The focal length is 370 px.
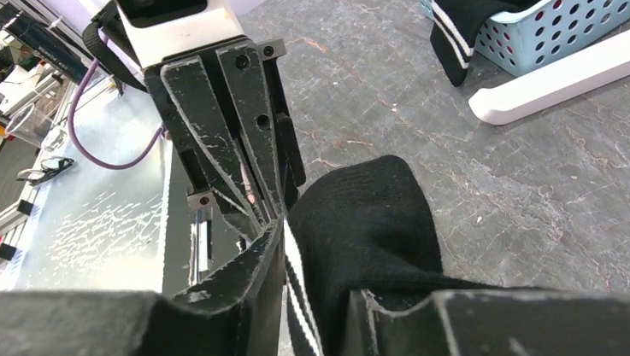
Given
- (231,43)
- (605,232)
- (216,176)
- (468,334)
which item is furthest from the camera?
(605,232)

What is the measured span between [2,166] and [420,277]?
17.389ft

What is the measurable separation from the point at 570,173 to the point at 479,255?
0.308ft

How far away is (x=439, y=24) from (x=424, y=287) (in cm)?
35.1

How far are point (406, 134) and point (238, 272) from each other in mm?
323

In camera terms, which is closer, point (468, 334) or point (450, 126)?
point (468, 334)

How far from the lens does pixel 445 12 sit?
342 millimetres

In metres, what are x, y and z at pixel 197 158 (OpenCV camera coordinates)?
(-0.074, -0.012, 0.232)

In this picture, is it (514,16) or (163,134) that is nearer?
(514,16)

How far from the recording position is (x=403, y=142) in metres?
0.379

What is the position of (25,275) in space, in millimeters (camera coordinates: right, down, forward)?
(-493, 166, 615)

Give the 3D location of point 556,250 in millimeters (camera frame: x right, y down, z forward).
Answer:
(171, 51, 261)

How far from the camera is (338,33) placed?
550mm

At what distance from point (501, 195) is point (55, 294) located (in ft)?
1.051

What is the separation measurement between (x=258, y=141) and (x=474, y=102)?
226 millimetres

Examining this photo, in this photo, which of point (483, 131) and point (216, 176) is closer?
point (216, 176)

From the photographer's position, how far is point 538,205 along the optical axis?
0.283 m

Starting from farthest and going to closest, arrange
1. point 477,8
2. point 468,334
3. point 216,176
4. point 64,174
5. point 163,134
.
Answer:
1. point 64,174
2. point 163,134
3. point 477,8
4. point 216,176
5. point 468,334

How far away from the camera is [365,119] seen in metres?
0.424

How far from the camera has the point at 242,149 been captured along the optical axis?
0.199 meters

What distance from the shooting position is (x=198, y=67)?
0.184 meters

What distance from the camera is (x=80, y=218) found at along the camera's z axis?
24.68 inches

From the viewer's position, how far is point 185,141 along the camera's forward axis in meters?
0.209
